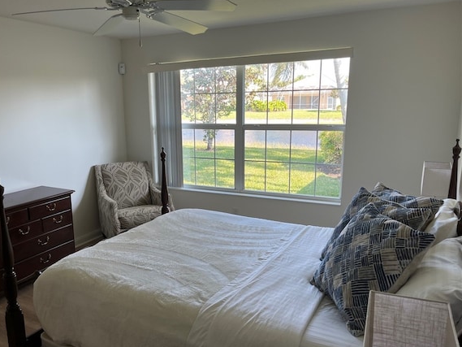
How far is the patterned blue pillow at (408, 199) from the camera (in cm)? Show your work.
Opposite edges: (372, 189), (439, 207)
Real span ≈ 35.2 cm
Apparent span = √((439 − 372)² + (207 − 189)²) = 69 px
Focal length ≈ 360 px
Depth = focal length × real span / apparent span = 360 × 35.2 / 69 = 183.7 cm
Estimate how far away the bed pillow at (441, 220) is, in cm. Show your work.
Opposite edges: (458, 202), (433, 244)
Real span ≈ 22.3 cm
Apparent span = √((458 − 433)² + (244 − 202)²) = 49 px
Depth = focal length × real span / apparent span = 360 × 22.3 / 49 = 163.8 cm
